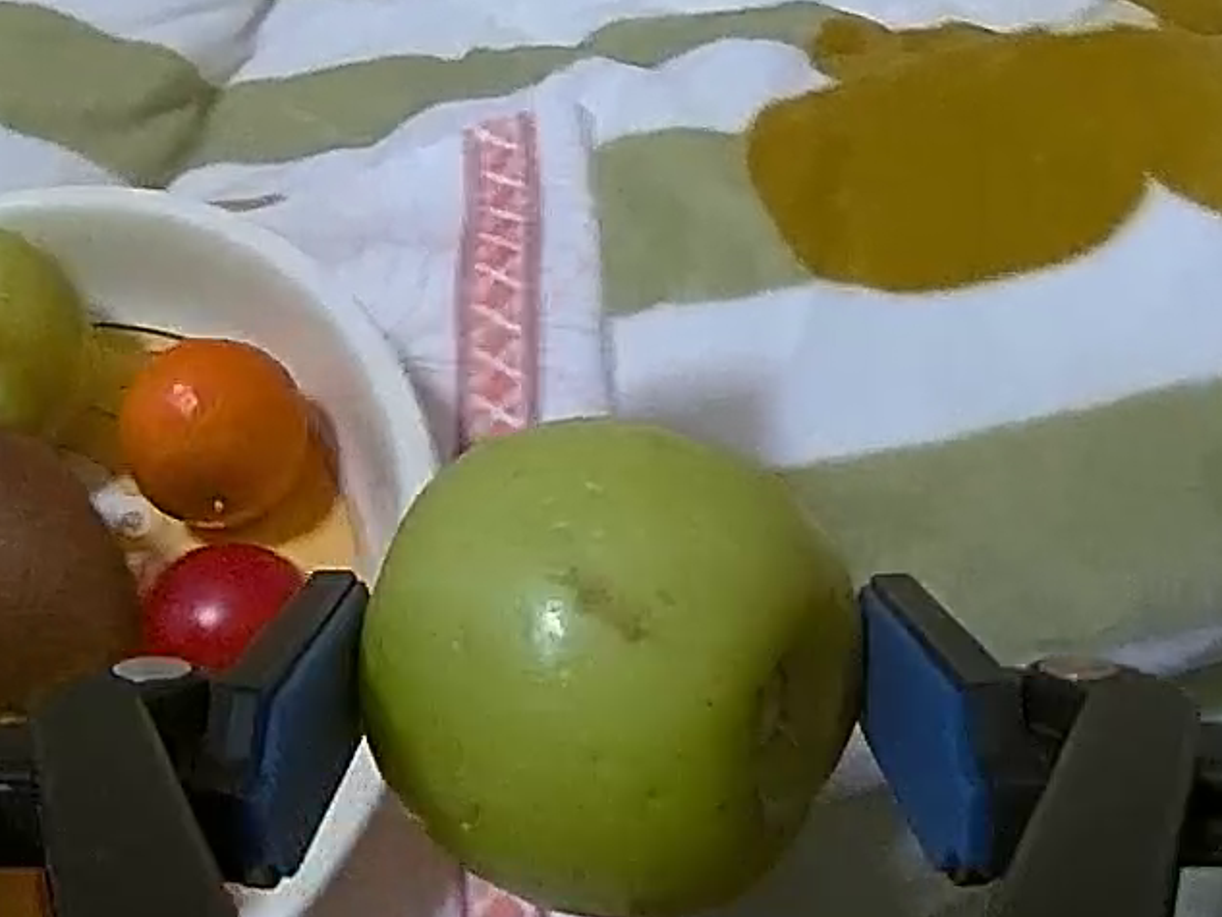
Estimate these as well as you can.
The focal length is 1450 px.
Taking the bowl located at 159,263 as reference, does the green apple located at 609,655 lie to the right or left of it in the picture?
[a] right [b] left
a
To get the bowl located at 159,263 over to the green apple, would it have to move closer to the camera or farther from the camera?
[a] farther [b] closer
b
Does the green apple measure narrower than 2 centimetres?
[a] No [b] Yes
a
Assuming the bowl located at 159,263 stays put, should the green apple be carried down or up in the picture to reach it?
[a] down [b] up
b
